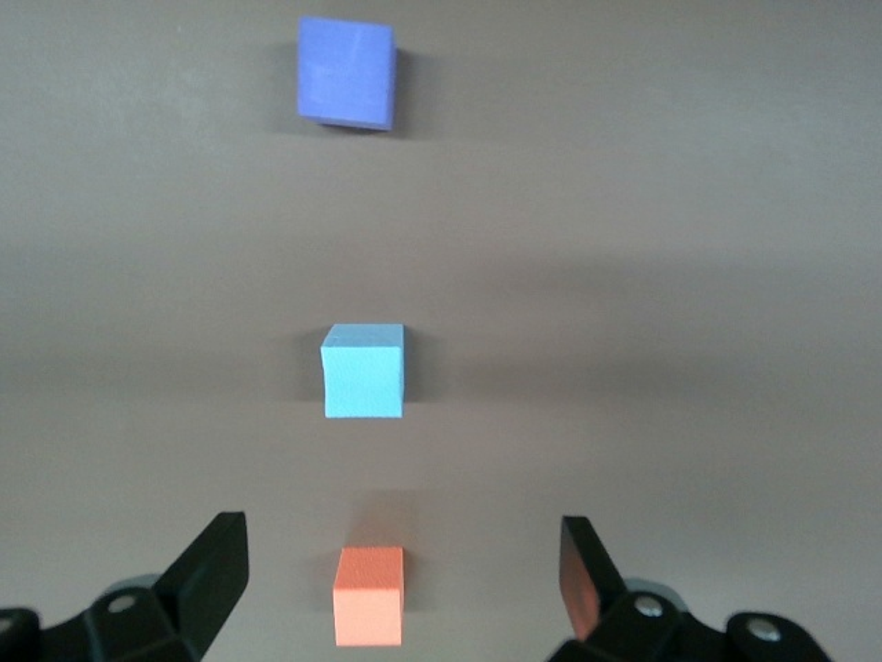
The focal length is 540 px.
With respect to the blue block seen at (x=364, y=370), what is the relative position of the purple block seen at (x=347, y=72) along the camera's left/right, up/down and forward/back axes? (Unit: metres) 0.007m to the left; 0.200m up; 0.032m back
Based on the image, is the blue block seen at (x=364, y=370) less than 0.03m across? Nope
The orange block seen at (x=368, y=595) won't move. To reach it, does the blue block seen at (x=364, y=370) go up or down in the image? Down
